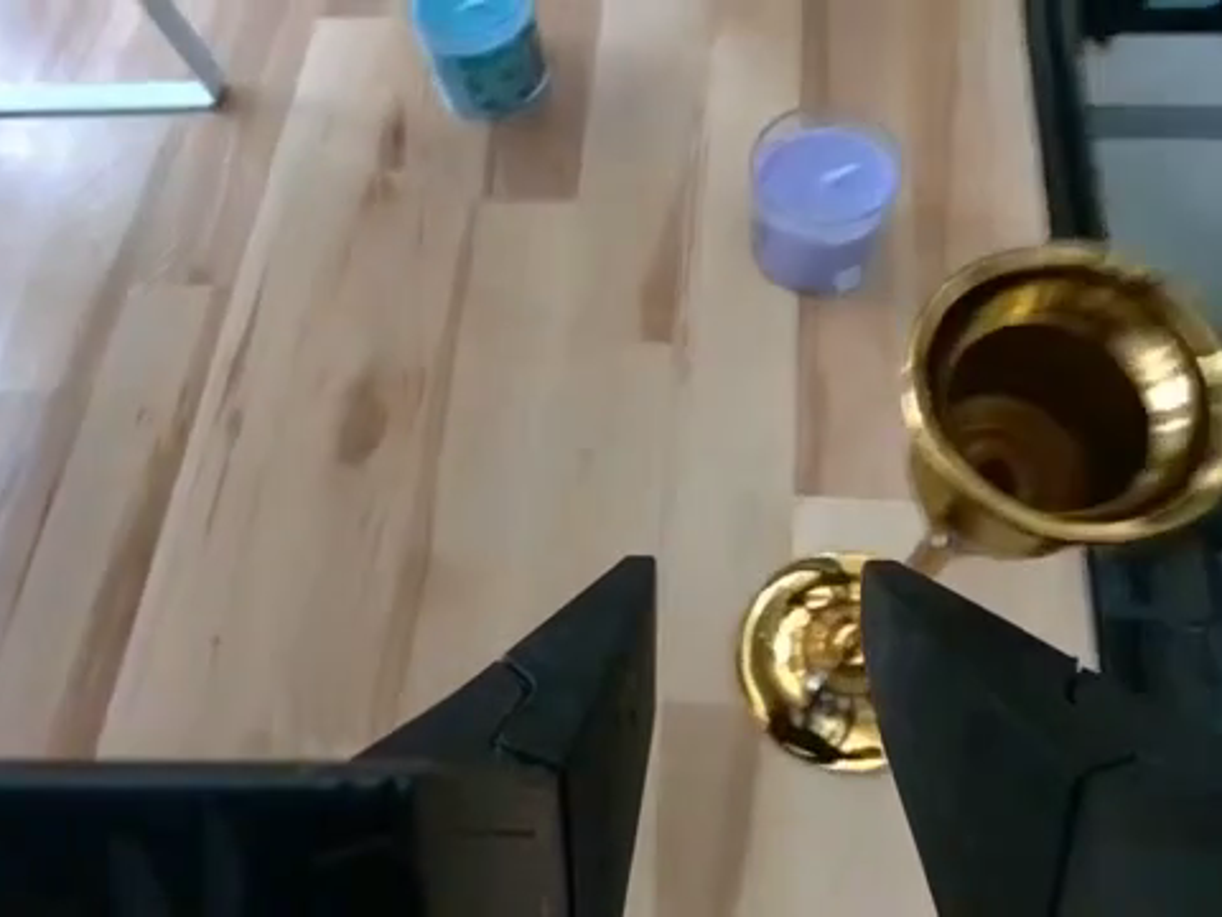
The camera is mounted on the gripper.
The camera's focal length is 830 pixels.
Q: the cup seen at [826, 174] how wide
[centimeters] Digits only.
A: 4.8
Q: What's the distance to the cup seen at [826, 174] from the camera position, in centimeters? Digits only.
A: 28.8
